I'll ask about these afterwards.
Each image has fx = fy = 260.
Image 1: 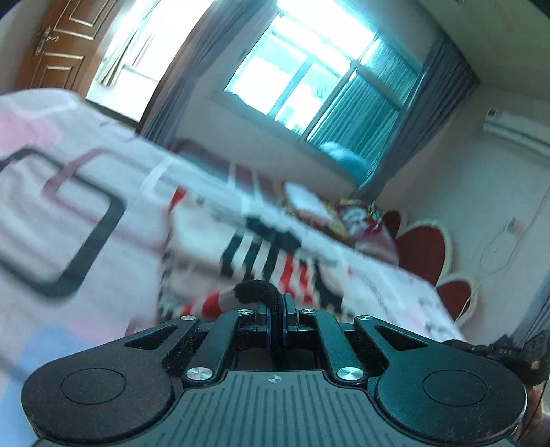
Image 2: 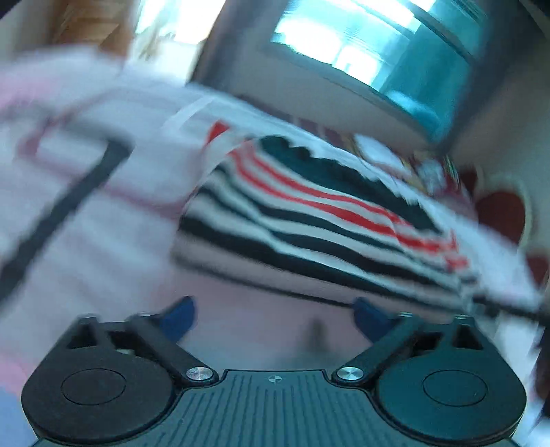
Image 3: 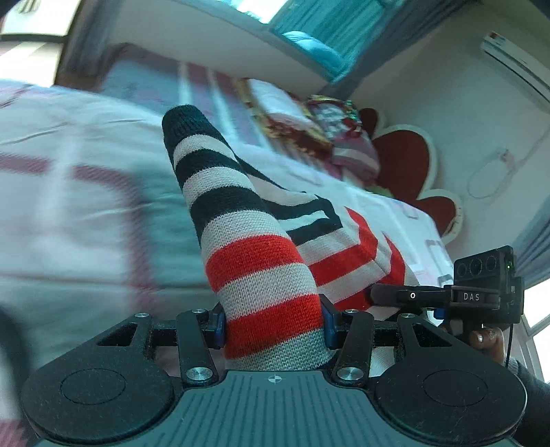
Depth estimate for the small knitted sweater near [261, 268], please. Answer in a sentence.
It's roughly 0.4 ft from the lens.
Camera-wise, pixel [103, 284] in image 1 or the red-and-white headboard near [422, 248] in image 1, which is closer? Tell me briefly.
Pixel [103, 284] in image 1, it seems.
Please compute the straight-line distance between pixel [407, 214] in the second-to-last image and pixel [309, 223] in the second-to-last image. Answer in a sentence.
It comes to 0.9 ft.
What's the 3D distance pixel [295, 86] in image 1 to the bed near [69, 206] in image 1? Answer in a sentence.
It's about 7.1 ft.
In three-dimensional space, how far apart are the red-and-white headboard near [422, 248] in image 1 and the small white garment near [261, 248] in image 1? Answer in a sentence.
My estimate is 6.5 ft.
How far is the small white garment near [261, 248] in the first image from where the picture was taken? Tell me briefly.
1.6 ft, roughly.
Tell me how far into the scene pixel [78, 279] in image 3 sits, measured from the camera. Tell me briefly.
0.5 ft, roughly.
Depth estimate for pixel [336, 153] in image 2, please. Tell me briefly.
Approximately 1.7 ft.
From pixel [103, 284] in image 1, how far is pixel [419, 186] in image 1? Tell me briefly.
Estimated: 8.8 ft.
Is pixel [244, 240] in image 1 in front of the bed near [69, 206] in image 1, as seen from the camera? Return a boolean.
False
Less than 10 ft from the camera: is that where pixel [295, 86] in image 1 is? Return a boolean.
True
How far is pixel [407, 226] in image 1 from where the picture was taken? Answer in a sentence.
It's about 7.3 ft away.
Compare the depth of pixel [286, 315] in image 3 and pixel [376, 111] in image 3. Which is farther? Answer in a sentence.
The more distant is pixel [376, 111] in image 3.
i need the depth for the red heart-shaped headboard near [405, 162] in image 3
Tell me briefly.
Depth: 5.9 ft.
